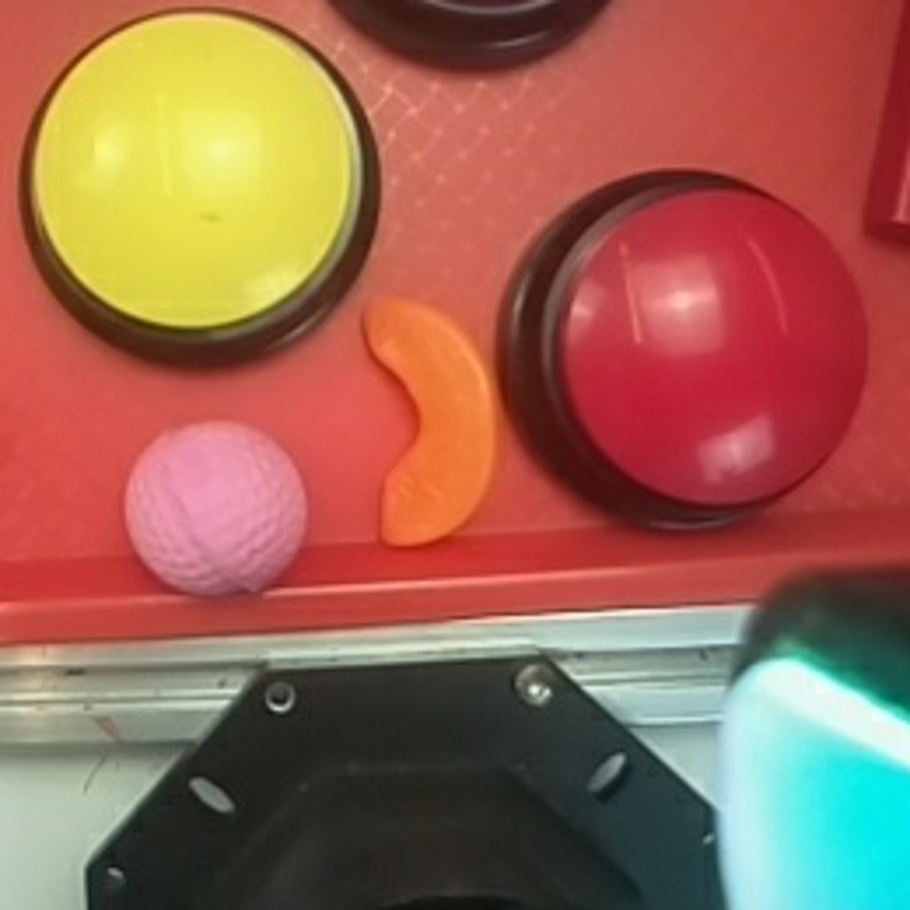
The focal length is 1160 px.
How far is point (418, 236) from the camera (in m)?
0.291
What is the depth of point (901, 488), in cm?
29.0
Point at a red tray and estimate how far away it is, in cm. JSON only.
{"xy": [299, 582], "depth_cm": 27.6}
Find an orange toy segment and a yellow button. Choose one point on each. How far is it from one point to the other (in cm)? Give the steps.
Orange toy segment: at (435, 425), depth ≈ 28.1 cm
Yellow button: at (197, 176), depth ≈ 25.6 cm
Offset in the image plane ≈ 7.9 cm
Depth offset = 28.1 - 25.6 = 2.5 cm
Total distance = √(offset in the image plane² + depth offset²) = √(7.9² + 2.5²) = 8.3 cm
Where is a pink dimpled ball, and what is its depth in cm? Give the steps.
Location: (218, 509)
Edges: (124, 507), (306, 507)
Span in the image = 306 - 124 = 182 px
Real span ≈ 4.0 cm
Distance = focal length × real span / span in the image = 1160 × 4.0 / 182 = 25.5 cm
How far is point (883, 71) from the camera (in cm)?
29.5
